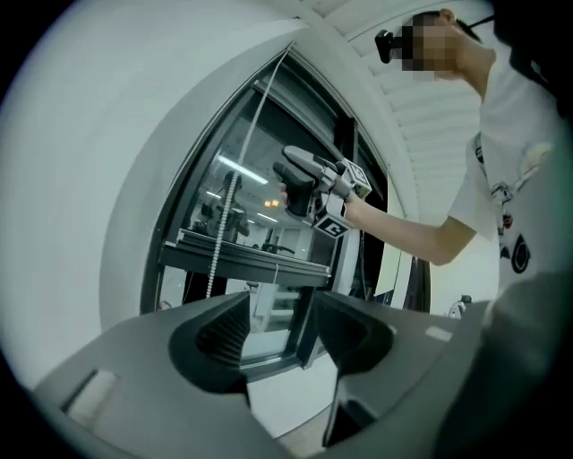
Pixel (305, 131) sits 64.8 cm from the camera.
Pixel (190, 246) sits 38.1 cm from the camera.
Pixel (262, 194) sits 57.2 cm from the camera.
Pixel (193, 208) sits 40.3 cm from the camera.
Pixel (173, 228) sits 33.0 cm from the camera.
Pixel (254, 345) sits 64.7 cm from the camera.
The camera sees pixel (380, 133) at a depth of 99.0 cm.
